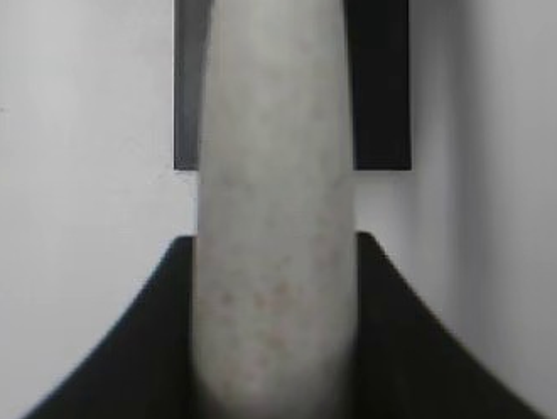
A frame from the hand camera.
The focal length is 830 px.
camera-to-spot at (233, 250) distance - 3.4 inches
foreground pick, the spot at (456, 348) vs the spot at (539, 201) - the spot at (456, 348)
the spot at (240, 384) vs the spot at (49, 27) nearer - the spot at (240, 384)
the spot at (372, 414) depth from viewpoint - 3.4 inches
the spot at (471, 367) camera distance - 3.3 inches
